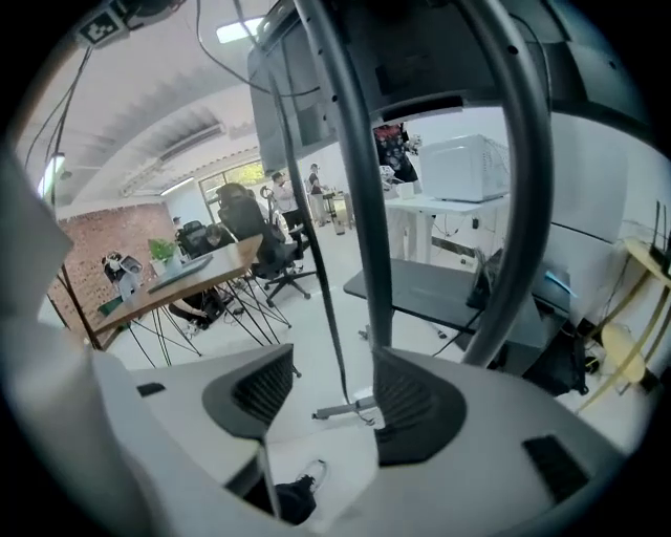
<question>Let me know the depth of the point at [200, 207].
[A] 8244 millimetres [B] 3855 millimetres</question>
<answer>B</answer>
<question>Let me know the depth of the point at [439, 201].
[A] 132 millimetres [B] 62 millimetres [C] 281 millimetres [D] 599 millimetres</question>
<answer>D</answer>
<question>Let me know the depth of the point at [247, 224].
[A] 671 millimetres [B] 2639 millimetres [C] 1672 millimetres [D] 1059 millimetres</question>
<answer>D</answer>
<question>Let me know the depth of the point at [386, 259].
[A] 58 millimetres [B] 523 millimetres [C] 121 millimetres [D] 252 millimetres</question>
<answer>D</answer>
